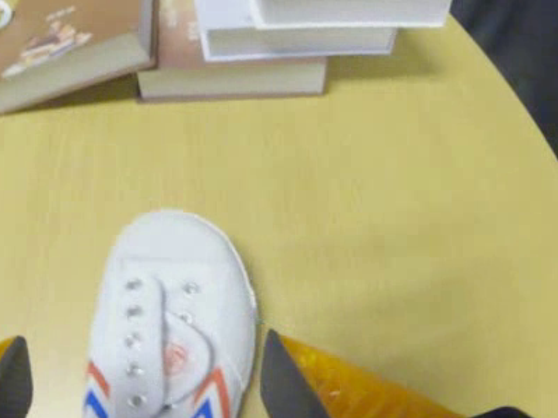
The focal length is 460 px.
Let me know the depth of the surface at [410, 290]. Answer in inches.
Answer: ~11.6 inches
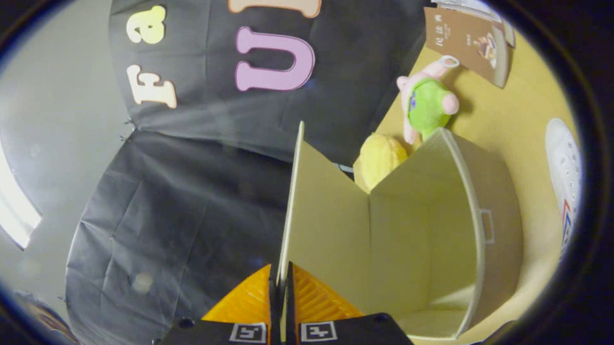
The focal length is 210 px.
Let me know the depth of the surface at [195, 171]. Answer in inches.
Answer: ~35.3 inches
